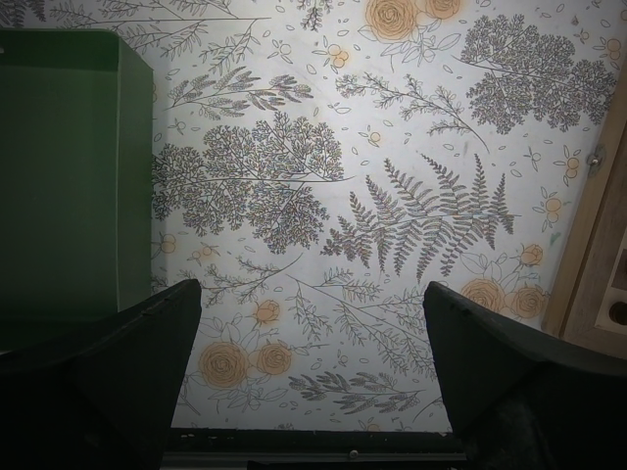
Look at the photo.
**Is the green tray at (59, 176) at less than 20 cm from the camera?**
No

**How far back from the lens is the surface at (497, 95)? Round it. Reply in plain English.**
The camera is 30 cm from the surface at (497, 95).

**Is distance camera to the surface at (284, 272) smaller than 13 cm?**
No

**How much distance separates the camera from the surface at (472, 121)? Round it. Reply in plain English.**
The camera is 30 cm from the surface at (472, 121).

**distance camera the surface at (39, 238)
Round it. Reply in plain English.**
It's 29 cm away.

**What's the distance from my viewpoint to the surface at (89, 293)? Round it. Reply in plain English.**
That's 29 cm.

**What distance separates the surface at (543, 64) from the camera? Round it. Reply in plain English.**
Approximately 30 cm.

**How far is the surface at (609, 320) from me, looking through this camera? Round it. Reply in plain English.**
It's 29 cm away.

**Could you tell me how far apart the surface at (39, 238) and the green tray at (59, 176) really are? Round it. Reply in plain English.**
5 cm

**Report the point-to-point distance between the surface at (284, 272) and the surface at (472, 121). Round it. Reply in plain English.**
Roughly 19 cm.

